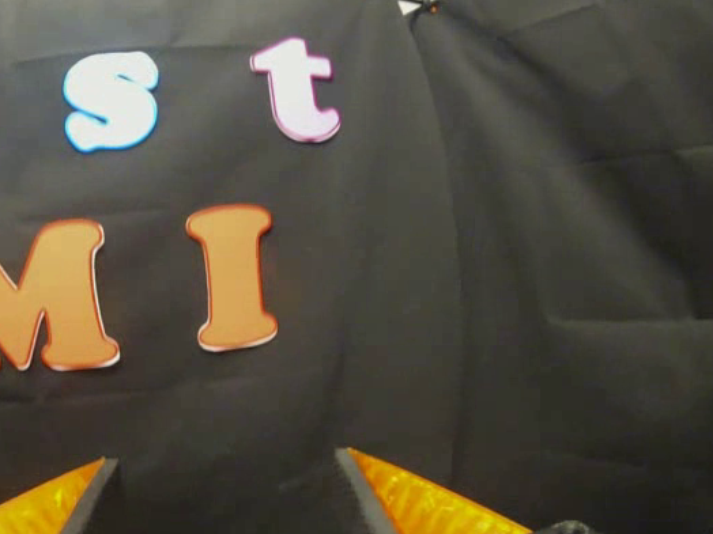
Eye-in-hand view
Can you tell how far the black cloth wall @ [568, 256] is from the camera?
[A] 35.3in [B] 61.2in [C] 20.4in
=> [A] 35.3in
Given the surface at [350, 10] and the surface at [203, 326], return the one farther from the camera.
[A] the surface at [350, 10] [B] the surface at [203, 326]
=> [A] the surface at [350, 10]
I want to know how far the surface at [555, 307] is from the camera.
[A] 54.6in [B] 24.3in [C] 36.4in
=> [C] 36.4in
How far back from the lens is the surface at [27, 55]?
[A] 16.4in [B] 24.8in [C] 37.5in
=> [B] 24.8in
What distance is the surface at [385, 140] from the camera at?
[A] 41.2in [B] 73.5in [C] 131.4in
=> [A] 41.2in
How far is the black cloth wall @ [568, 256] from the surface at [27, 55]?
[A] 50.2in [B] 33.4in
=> [A] 50.2in
